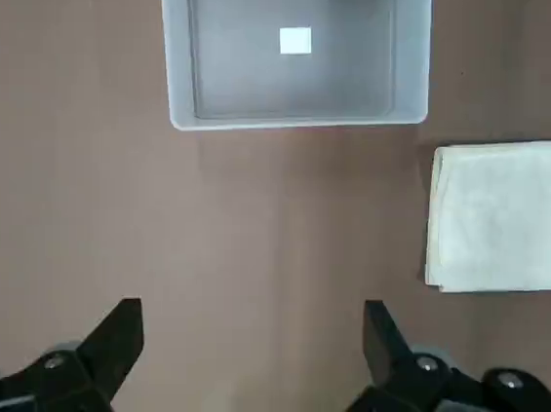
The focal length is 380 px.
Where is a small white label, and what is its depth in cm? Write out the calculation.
Location: (295, 37)
Edges: (280, 40), (310, 40)
Span in the image = 310 - 280 = 30 px
Physical span ≈ 4.5 cm
Distance from the camera = focal length × physical span / span in the image = 380 × 4.5 / 30 = 57.0 cm
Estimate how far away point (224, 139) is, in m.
0.577
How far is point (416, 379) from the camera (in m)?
0.090
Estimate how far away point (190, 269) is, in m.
0.612
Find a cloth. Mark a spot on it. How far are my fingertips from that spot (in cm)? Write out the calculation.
Where the fingertips would meet: pixel (255, 306), depth ≈ 15.6 cm
Cloth: pixel (506, 221), depth ≈ 59.0 cm
Ahead = object depth - fingertip depth = 59.0 - 15.6 = 43.4 cm
Right of the fingertips ≈ 37.1 cm
Down from the fingertips ≈ 0.9 cm
Straight-line distance = √(ahead² + right² + down²) = √(43.4² + 37.1² + 0.9²) = 57.1 cm
